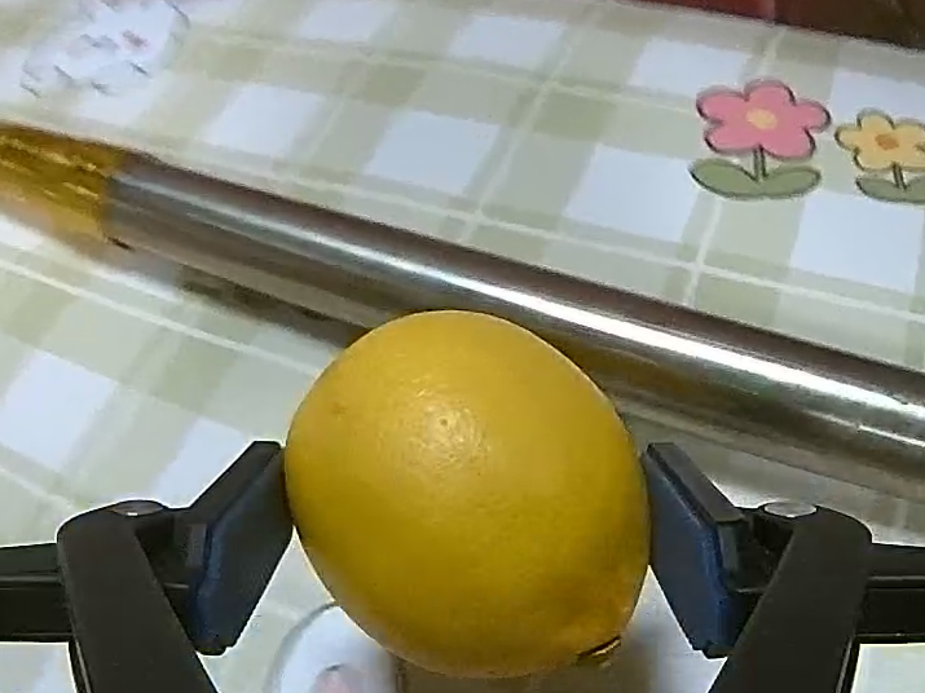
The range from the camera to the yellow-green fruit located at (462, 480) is 11.5 cm.
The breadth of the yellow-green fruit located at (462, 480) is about 4.6 cm.
